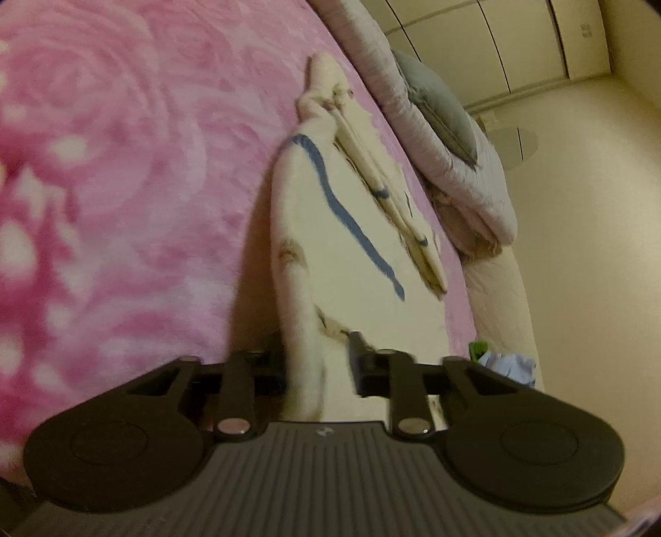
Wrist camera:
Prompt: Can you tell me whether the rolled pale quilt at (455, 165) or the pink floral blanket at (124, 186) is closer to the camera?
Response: pink floral blanket

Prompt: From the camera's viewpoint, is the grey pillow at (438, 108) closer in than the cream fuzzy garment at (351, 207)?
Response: Nope.

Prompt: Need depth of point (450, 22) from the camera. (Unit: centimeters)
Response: 148.5

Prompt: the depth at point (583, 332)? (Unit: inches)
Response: 39.4

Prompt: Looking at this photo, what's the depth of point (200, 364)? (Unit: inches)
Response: 3.4

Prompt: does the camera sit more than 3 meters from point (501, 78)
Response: Nope.

